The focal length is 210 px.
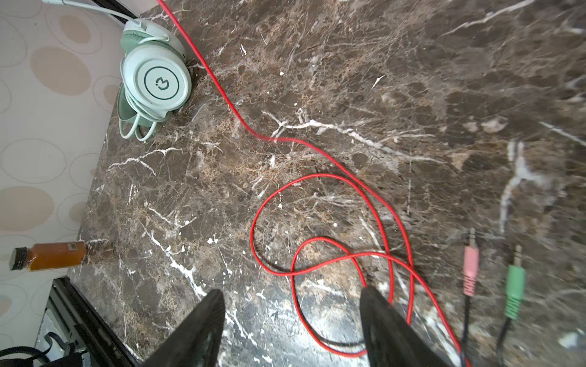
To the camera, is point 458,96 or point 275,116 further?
point 275,116

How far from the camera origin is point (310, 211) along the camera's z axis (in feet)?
0.781

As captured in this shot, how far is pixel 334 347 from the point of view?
202 mm

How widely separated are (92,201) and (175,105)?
0.388m

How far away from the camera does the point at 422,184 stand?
19.0 centimetres

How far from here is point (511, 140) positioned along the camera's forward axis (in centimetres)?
16.6

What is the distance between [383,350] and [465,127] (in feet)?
0.622

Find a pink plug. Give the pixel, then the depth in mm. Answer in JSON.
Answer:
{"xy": [470, 269], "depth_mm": 162}

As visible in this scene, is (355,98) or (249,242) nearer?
(355,98)

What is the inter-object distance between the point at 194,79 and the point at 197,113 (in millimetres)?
76

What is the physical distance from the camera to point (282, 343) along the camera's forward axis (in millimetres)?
228

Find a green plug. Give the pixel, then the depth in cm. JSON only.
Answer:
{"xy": [513, 286], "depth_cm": 14.8}

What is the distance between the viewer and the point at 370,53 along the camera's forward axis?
23.7cm

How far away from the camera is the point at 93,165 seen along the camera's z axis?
60.6 centimetres

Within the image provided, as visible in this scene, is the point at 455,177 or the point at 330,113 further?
the point at 330,113

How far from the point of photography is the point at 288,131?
273mm

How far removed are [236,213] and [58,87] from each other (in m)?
0.640

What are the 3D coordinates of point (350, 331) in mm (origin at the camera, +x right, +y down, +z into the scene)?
(55, 135, 197)

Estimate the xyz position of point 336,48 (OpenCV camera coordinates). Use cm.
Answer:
(5.5, -15.6, 26.0)
